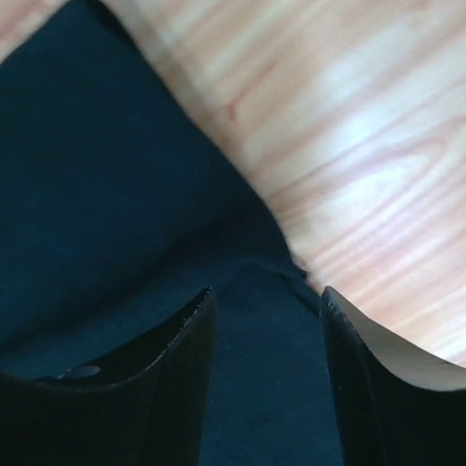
What's the horizontal offset of the black cloth at 96,210 from the tool tip in this view? Report lengths in centimetres.
7.6 centimeters to the left

what's the forward distance to the black cloth at 96,210 from the fingertips along the gripper's pointing direction
Report lengths in centimetres.
4.3 centimeters

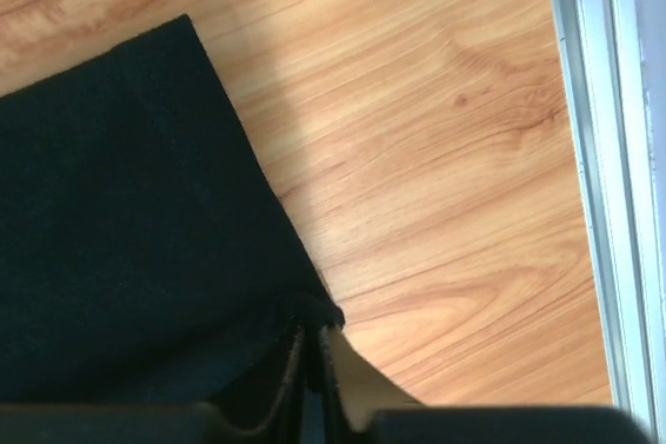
What's the horizontal offset of the black cloth at 128,264 from the tool tip in this view? Report lengths in centimetres.
5.6 centimeters to the left

what's the forward distance to the black cloth at 128,264 from the fingertips along the gripper's pointing direction
Report lengths in centimetres.
0.9 centimeters

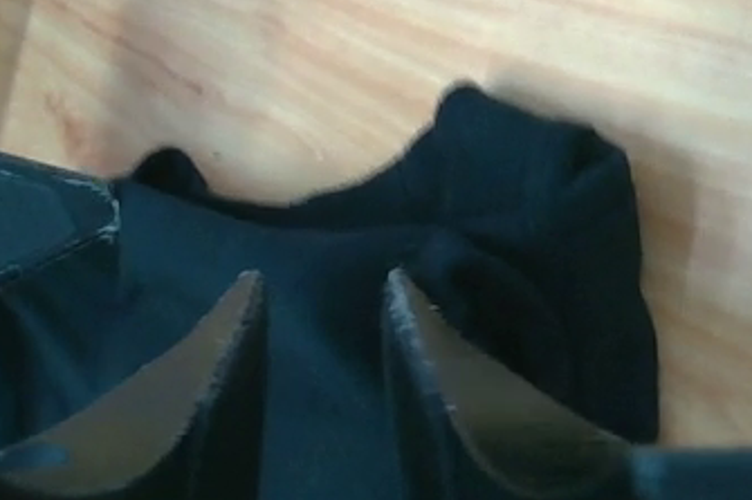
What's the horizontal offset of the black cloth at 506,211 from the tool tip in this view? Report lengths in centimetres.
3.2 centimeters to the right

what's the forward distance to the black cloth from the fingertips along the gripper's pointing direction
Report lengths in centimetres.
1.6 centimeters

